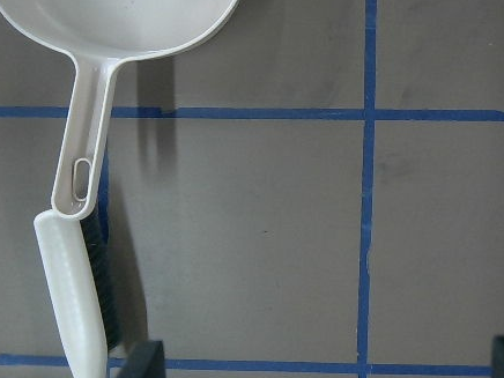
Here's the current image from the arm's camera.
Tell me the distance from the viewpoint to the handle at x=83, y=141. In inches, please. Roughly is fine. about 17 inches
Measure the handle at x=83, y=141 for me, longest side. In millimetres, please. about 128 millimetres
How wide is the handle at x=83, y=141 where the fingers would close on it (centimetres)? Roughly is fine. about 3 centimetres
